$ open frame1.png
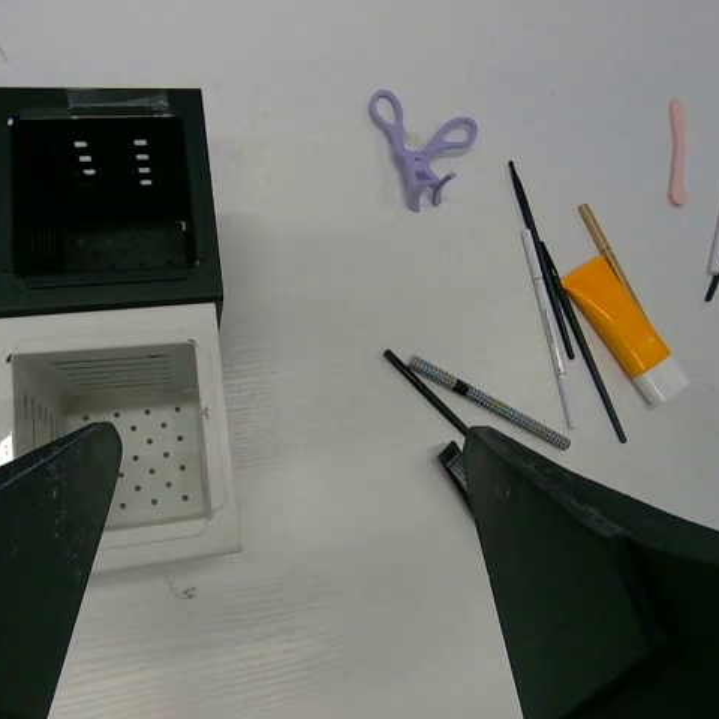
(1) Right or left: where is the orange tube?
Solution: Right
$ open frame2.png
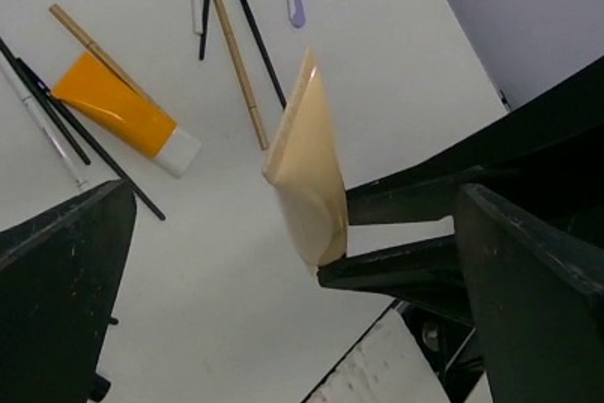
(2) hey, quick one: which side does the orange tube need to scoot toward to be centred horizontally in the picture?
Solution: Right
